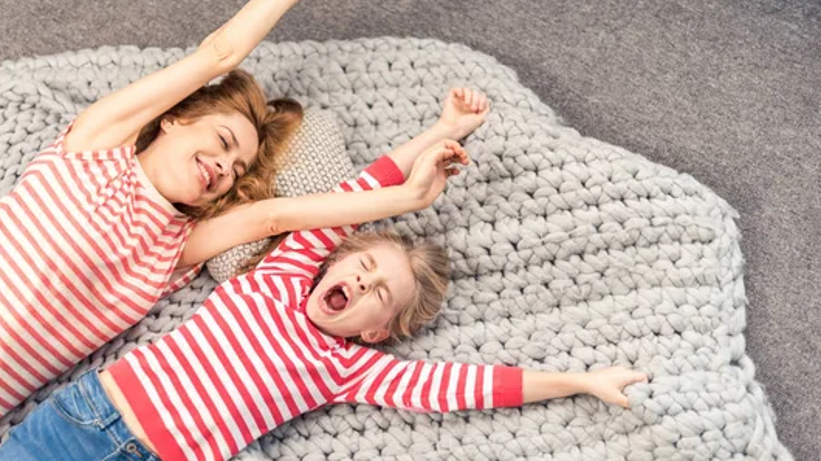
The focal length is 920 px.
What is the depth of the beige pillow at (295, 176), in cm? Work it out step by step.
Edges: (331, 111), (220, 283)
Physical size ≈ 32.0 cm
Size in pixels = √((331 - 220)² + (283 - 111)²) = 205 px
Depth = focal length × physical size / size in pixels = 920 × 32.0 / 205 = 143.6 cm
